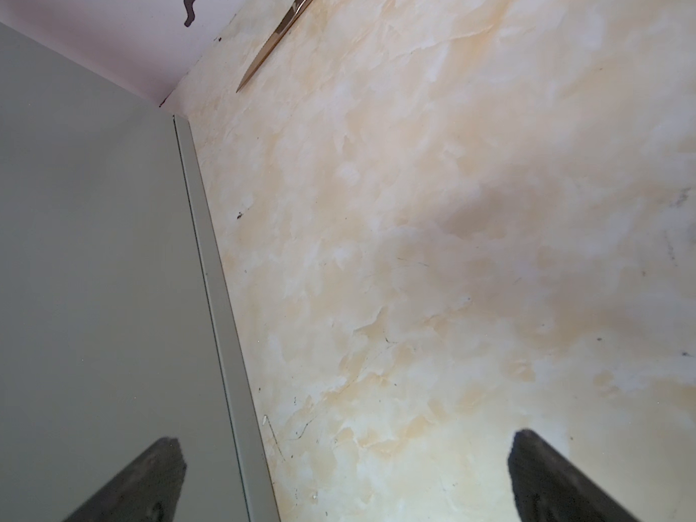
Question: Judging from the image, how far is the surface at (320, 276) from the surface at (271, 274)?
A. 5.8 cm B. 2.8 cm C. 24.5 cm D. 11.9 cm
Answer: A.

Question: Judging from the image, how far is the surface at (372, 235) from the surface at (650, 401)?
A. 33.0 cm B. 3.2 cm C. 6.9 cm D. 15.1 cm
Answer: D.

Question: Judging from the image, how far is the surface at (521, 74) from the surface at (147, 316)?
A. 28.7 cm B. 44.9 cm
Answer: A.

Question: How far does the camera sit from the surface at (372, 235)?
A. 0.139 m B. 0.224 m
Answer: B.

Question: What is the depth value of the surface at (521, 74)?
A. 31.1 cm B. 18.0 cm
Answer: B.

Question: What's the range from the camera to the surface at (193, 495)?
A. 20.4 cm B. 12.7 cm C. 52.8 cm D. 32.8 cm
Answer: A.

